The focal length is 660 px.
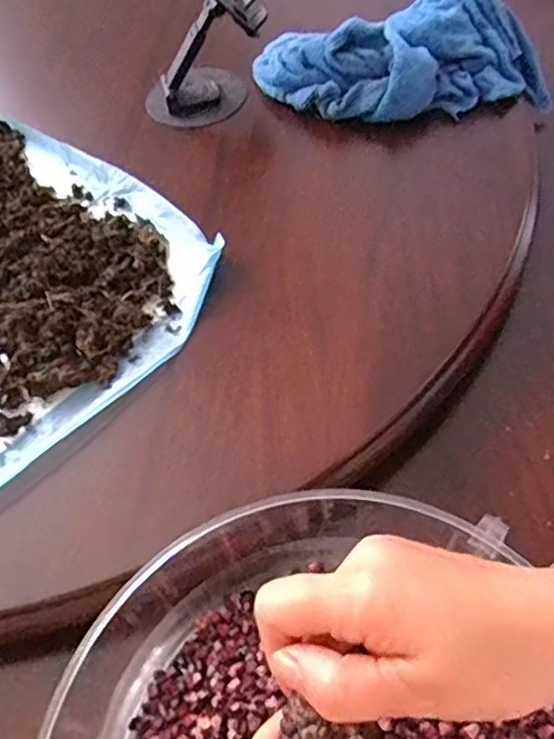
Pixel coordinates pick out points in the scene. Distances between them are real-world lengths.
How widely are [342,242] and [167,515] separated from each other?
23.0 centimetres

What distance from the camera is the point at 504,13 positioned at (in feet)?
1.794

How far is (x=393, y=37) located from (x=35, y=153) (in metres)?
0.316

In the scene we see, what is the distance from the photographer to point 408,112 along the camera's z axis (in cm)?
53.2

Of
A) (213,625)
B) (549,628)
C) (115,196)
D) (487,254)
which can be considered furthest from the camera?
(115,196)

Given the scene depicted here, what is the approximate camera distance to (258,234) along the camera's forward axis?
493 millimetres

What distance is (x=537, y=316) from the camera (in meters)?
0.455

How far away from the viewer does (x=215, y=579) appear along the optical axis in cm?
38.5

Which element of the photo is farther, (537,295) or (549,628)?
(537,295)

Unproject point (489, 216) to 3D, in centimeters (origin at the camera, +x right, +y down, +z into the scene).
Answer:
(15.6, -11.2, 47.5)

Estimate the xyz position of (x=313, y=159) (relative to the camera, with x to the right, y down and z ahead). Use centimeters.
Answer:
(3.1, -17.3, 53.9)

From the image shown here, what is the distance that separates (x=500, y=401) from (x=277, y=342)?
150 millimetres

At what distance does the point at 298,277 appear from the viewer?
0.467m

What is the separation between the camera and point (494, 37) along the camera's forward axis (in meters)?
0.547

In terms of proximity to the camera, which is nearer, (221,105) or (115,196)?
(115,196)

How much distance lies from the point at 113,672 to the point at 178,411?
14.6 cm

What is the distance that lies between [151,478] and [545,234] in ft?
1.088

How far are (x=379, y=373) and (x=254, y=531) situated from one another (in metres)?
0.123

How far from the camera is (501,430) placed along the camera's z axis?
0.419 metres

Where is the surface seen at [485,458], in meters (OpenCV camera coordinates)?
(0.128, 0.055, 0.407)

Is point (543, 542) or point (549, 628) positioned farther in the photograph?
point (543, 542)

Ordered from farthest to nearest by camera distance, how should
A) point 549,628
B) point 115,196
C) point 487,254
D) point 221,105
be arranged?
1. point 221,105
2. point 115,196
3. point 487,254
4. point 549,628

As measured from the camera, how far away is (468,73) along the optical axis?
54.3cm
